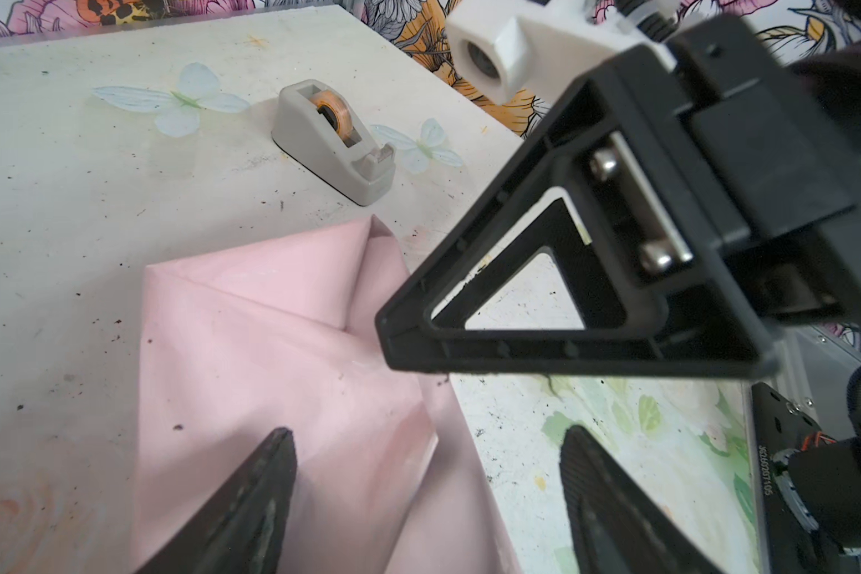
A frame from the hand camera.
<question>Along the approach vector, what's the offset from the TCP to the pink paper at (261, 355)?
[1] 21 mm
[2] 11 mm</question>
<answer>1</answer>
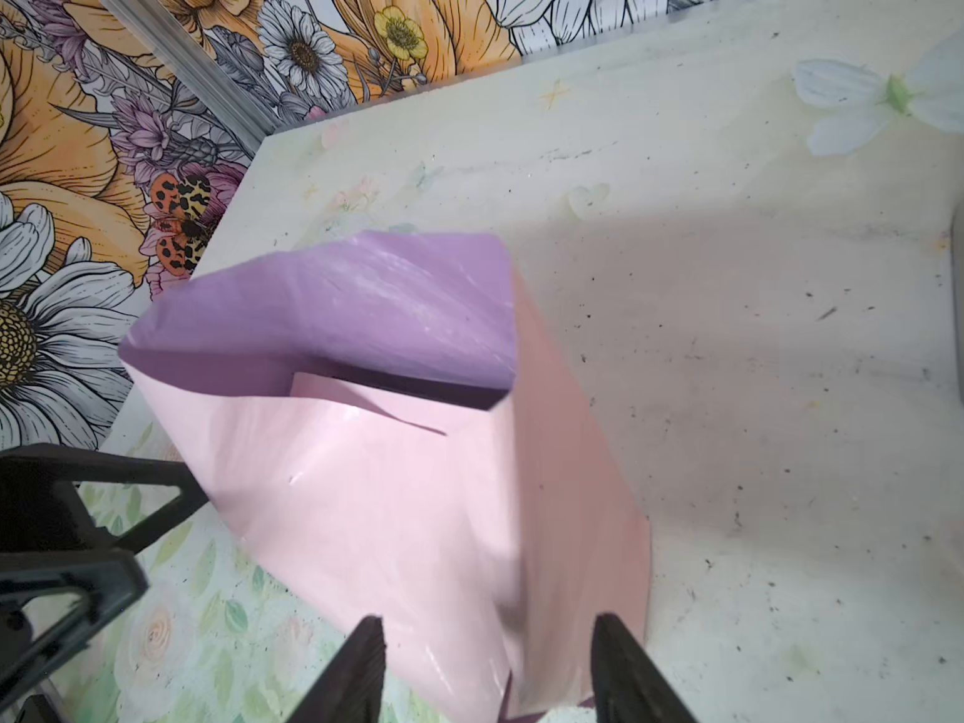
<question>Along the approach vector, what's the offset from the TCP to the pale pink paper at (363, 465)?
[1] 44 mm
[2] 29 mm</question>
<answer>1</answer>
